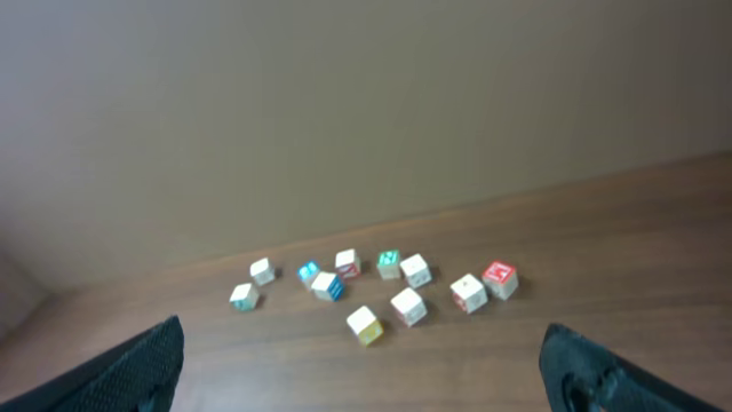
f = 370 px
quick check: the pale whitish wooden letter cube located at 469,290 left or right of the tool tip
right
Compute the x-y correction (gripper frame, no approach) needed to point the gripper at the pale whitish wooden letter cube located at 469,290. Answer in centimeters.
right 12.8, down 20.9
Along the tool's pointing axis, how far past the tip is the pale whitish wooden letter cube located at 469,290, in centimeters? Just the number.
29.6
